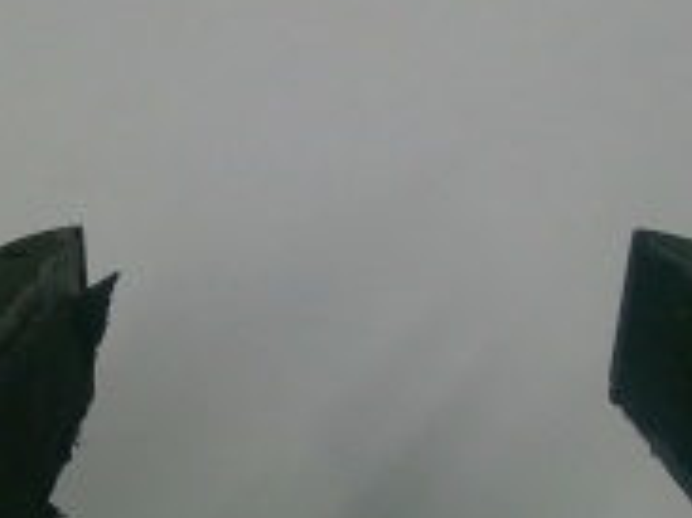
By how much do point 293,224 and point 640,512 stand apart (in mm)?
104

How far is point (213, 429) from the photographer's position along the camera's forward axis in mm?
180

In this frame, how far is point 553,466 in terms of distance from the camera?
0.604 feet

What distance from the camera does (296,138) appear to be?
0.758 feet

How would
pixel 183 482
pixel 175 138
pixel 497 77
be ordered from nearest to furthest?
pixel 183 482 → pixel 175 138 → pixel 497 77

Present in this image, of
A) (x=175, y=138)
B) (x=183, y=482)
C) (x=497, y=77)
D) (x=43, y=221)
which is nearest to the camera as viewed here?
(x=183, y=482)

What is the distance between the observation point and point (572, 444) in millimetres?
188

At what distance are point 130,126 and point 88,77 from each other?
24 millimetres

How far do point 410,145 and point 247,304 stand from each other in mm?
69

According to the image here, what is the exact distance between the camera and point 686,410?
0.300 feet

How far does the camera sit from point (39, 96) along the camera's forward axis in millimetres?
230

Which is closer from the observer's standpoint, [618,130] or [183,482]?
[183,482]

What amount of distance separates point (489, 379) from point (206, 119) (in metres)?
0.106

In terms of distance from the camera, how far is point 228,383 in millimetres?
187

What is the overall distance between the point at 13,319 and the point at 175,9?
0.666ft

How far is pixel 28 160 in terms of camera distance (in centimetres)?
21.7

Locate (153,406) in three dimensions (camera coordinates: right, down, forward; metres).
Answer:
(-0.043, 0.033, 0.182)

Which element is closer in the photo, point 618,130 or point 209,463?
point 209,463

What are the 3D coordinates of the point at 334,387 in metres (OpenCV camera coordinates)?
(-0.003, 0.029, 0.189)

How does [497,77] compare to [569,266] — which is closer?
[569,266]

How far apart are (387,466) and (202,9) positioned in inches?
6.20

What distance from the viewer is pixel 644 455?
0.617ft

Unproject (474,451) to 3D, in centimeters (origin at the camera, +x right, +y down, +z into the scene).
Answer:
(2.8, 4.2, 18.4)
